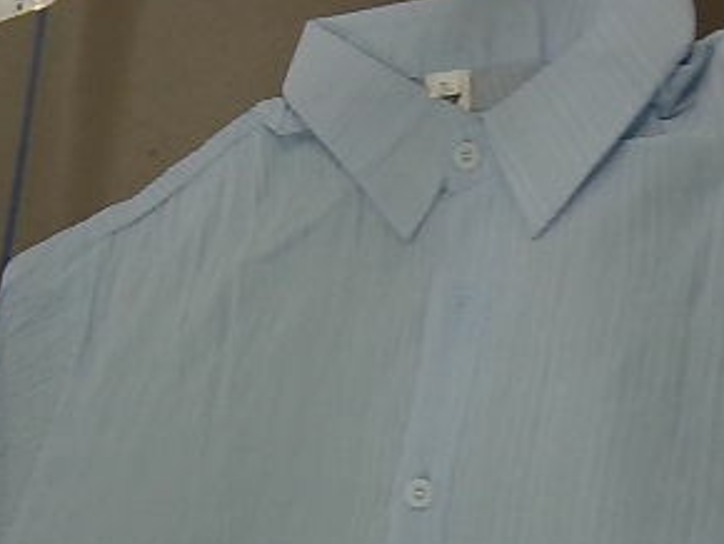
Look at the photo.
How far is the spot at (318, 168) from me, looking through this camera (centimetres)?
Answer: 56.1 cm.
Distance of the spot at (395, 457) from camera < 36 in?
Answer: yes
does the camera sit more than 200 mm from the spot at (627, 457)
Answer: yes
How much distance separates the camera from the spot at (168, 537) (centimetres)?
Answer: The camera is 55.5 cm from the spot at (168, 537).
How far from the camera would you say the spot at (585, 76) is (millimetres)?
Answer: That's 474 mm.
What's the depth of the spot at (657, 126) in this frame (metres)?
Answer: I'd estimate 0.450 m.
